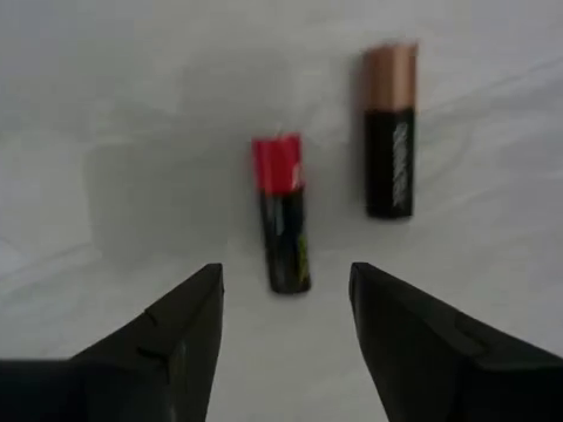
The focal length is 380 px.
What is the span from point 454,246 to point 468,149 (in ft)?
0.110

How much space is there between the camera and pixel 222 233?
0.400ft

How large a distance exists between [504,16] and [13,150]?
15.1 cm

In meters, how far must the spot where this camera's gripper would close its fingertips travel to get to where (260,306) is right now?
0.026

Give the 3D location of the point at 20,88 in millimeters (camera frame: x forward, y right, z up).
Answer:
(101, -74, 35)

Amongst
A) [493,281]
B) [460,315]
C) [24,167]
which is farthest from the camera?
[493,281]

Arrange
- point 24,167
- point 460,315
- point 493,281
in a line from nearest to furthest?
point 460,315
point 24,167
point 493,281

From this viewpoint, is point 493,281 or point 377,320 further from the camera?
point 493,281

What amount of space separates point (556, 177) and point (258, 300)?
109 millimetres

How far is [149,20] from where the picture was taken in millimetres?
103

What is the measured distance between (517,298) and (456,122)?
0.072 meters

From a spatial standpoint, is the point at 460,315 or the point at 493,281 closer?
the point at 460,315

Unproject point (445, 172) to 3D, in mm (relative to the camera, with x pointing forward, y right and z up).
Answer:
(129, 53, 12)

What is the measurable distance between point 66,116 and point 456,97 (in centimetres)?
11.8

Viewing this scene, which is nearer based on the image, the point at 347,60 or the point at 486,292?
the point at 347,60

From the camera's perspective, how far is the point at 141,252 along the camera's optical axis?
0.392 ft

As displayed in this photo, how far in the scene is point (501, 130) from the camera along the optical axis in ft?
0.419

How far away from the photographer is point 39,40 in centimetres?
9.9

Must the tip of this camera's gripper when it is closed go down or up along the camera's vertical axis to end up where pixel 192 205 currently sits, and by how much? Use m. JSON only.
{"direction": "up", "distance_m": 0.022}

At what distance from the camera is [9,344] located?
12.0 centimetres

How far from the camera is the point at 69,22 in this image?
0.099 metres

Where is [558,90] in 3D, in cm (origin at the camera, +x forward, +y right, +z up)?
(12.7, 8.7, 3.8)

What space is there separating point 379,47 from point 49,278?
12.5 centimetres

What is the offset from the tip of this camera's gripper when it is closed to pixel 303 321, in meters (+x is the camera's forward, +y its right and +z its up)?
(0.026, 0.007, -0.019)

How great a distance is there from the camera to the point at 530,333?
6.00 inches

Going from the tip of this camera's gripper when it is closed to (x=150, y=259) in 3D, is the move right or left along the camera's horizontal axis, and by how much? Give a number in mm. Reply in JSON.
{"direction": "left", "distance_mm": 43}

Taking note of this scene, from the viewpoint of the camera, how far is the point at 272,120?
0.115m
